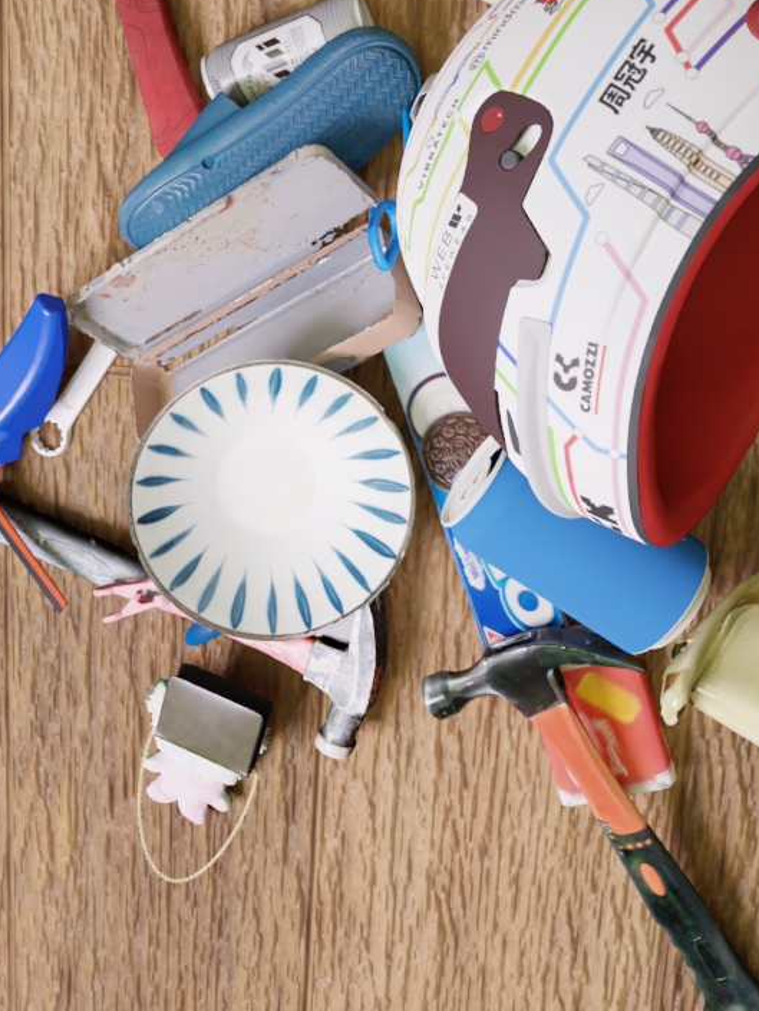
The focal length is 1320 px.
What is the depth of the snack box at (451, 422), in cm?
84.6
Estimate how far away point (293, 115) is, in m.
0.800
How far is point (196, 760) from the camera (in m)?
0.919
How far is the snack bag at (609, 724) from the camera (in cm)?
86.5
